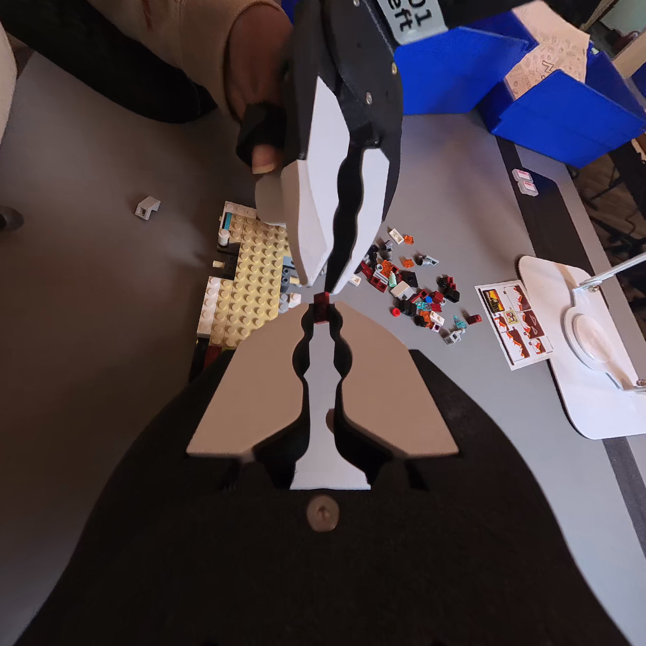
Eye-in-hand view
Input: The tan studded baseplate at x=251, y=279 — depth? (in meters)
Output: 0.189 meters.
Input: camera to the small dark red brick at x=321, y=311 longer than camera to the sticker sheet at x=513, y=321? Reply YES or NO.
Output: NO.
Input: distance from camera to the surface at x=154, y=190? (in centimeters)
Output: 20.8 centimeters.
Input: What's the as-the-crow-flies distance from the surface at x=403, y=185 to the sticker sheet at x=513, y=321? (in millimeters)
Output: 205 millimeters.
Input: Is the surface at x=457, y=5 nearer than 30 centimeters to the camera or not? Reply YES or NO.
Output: YES.
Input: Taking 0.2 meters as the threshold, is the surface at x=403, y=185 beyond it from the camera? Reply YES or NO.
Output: YES.
